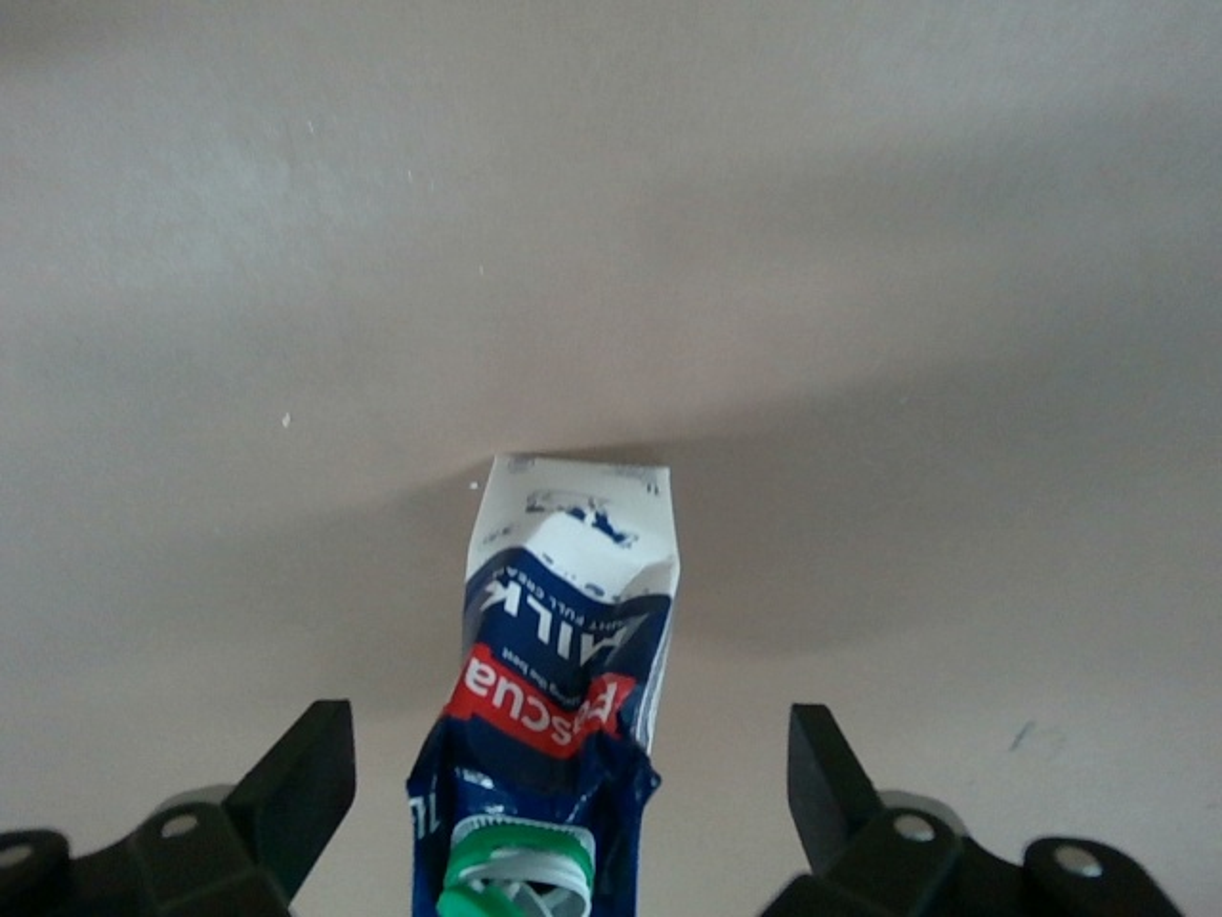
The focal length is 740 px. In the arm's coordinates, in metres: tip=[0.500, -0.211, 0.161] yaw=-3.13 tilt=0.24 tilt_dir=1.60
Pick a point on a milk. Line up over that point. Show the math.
Milk: pixel (566, 671)
Spot straight below the gripper: (570, 746)
Offset right in the image ≈ -0.001 m
Offset up in the image ≈ 0.008 m
Image right, in the arm's axes = (cos(yaw), sin(yaw)) = (cos(-3.13), sin(-3.13)) = (-1.000, -0.012)
Image up, in the arm's axes = (-sin(yaw), cos(yaw)) = (0.012, -1.000)
Move = offset right × image right + offset up × image up = -0.001 × (-1.000, -0.012) + 0.008 × (0.012, -1.000) = (0.001, -0.008) m
Goal = tip + move = (0.500, -0.211) + (0.001, -0.008) = (0.501, -0.219) m
Length of the move = √(0.001² + (-0.008)²) = 0.008 m
Lined up already (within 0.02 m)? 0.008 < 0.02, so yes
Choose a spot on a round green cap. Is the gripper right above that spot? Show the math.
Round green cap: pixel (518, 877)
Spot straight below the gripper: (570, 746)
Offset right in the image ≈ -0.008 m
Offset up in the image ≈ -0.006 m
Image right, in the arm's axes = (cos(yaw), sin(yaw)) = (cos(-3.13), sin(-3.13)) = (-1.000, -0.012)
Image up, in the arm's axes = (-sin(yaw), cos(yaw)) = (0.012, -1.000)
Move = offset right × image right + offset up × image up = -0.008 × (-1.000, -0.012) + (-0.006) × (0.012, -1.000) = (0.008, 0.006) m
Goal = tip + move = (0.500, -0.211) + (0.008, 0.006) = (0.508, -0.205) m
Length of the move = √(0.008² + 0.006²) = 0.010 m
Lined up (within 0.02 m)? 0.010 < 0.02, so yes
